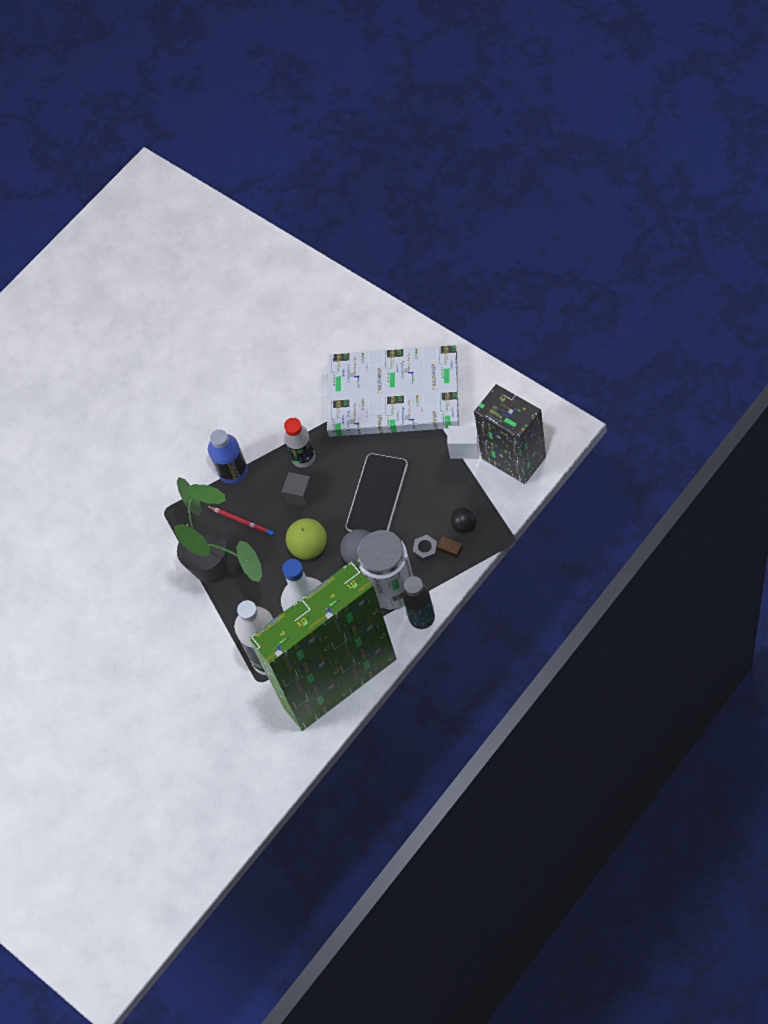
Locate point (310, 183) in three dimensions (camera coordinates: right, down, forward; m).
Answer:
(-0.177, -0.790, 4.293)

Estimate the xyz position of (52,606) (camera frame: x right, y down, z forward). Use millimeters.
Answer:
(-577, 164, 3105)

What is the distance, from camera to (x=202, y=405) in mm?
3255

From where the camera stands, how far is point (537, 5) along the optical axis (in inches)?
175.47

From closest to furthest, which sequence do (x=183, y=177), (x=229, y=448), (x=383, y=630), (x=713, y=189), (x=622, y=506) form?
(x=383, y=630) → (x=229, y=448) → (x=183, y=177) → (x=622, y=506) → (x=713, y=189)

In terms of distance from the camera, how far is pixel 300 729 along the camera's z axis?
115.75 inches

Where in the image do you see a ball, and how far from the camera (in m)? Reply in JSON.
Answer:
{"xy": [463, 519], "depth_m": 3.033}

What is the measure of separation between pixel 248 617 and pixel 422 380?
61.5cm

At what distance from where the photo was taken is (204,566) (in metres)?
3.014

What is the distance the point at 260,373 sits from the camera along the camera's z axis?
327.0 cm

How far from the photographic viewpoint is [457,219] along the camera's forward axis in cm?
418.8

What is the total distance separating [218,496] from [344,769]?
0.959 m

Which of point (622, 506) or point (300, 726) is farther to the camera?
point (622, 506)

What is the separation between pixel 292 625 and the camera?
8.868ft

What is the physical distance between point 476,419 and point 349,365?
1.085 feet

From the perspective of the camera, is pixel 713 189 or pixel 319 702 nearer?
pixel 319 702

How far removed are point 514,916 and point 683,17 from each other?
2.383 metres

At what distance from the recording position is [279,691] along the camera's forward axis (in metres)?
2.827

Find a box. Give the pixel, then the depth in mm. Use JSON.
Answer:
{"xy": [510, 433], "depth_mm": 2957}
